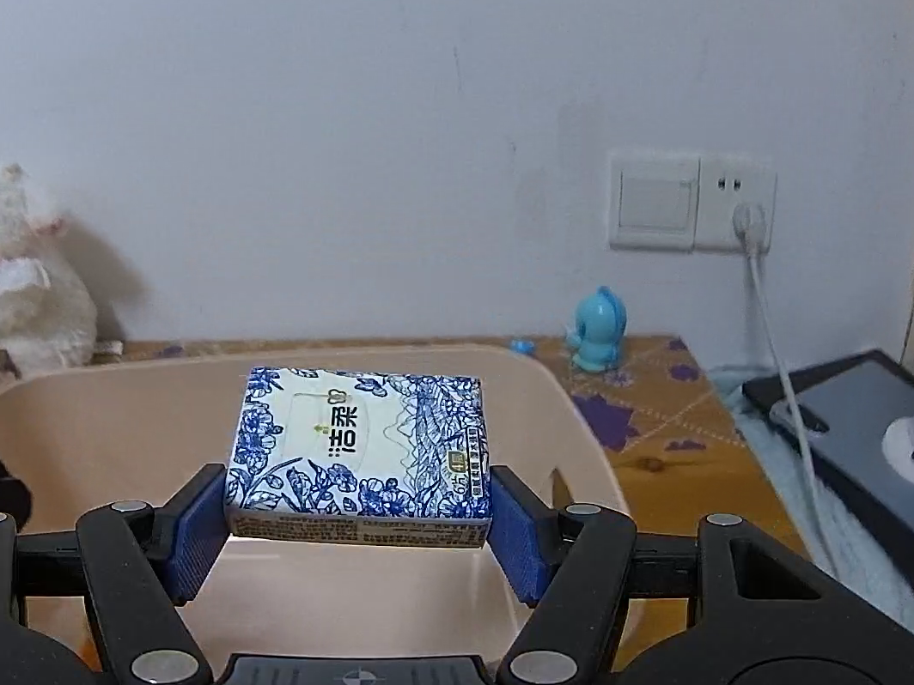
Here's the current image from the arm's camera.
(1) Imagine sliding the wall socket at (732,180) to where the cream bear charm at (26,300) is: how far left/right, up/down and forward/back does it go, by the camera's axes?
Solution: left 64.6 cm; down 11.2 cm; forward 0.9 cm
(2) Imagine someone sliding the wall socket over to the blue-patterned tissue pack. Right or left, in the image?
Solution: left
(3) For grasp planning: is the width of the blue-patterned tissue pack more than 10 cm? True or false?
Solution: false
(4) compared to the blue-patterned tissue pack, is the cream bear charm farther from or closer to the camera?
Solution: farther
